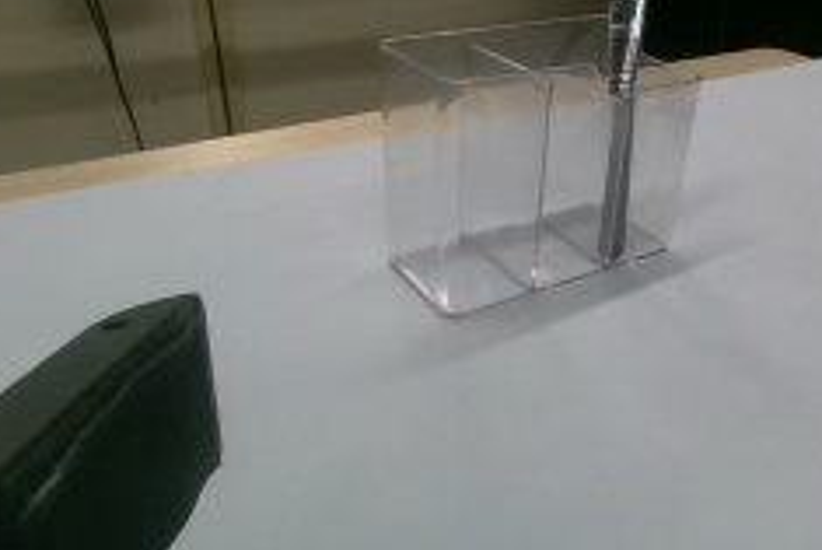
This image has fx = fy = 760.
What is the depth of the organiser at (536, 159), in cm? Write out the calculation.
Physical size ≈ 14.2 cm
Opposite edges: (385, 199), (699, 79)
Apparent size = √((699 - 385)² + (199 - 79)²) = 336 px
Distance = focal length · physical size / apparent size = 760 · 14.2 / 336 = 32.1 cm
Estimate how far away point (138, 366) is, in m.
0.074
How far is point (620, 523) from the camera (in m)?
0.228
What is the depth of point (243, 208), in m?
0.390
